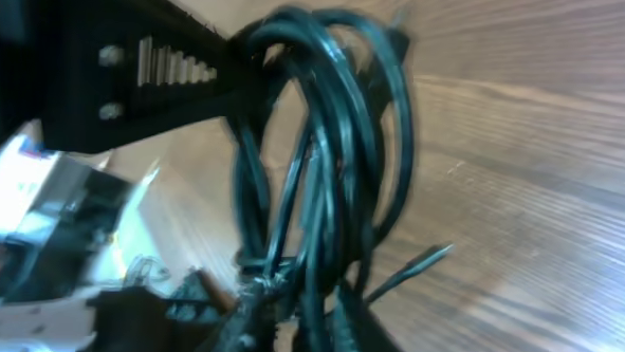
Input: What is the distance between the camera and the point at column 527, row 38 in cm?
Output: roughly 31.9 centimeters
Input: Please give distance of the point at column 132, row 50 from the point at column 262, row 320. [cm]
Output: roughly 10.1 centimeters
Input: How much is the distance from the point at column 430, row 180 to the point at column 29, row 123 in cm?
Output: roughly 30.1 centimeters
Input: What's the spatial distance between the point at column 563, row 49 and the point at column 295, row 132 in cm?
Output: roughly 32.7 centimeters
Input: What depth does the camera see the point at column 295, row 132 at in cm?
Output: roughly 50.8 centimeters
Input: How far away does the point at column 262, row 320 sit from the point where this was shot in cm?
Output: roughly 7.1 centimeters
Input: From the camera, how far is the point at column 132, row 50 in cm?
Output: roughly 11.6 centimeters
Input: What's the camera's distance to the point at column 29, row 123 in cm?
Output: roughly 11.8 centimeters
